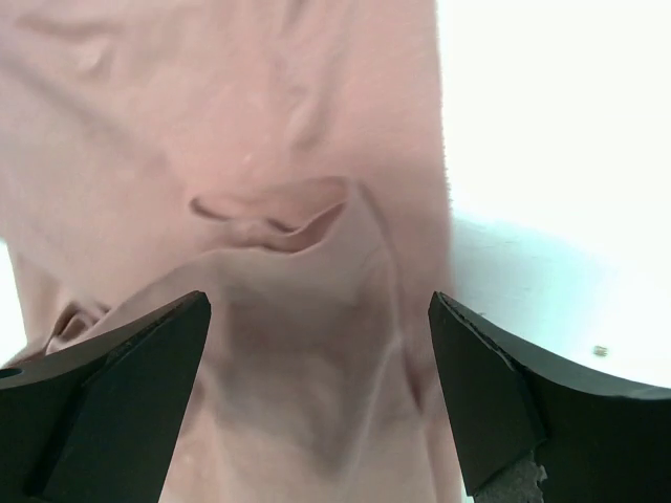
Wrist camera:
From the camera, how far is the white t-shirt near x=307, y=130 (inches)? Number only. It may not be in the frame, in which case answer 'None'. None
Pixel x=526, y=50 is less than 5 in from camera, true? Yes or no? no
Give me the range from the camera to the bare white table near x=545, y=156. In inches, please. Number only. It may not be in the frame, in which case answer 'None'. 6.8
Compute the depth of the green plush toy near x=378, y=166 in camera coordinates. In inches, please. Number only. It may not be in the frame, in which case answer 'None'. None
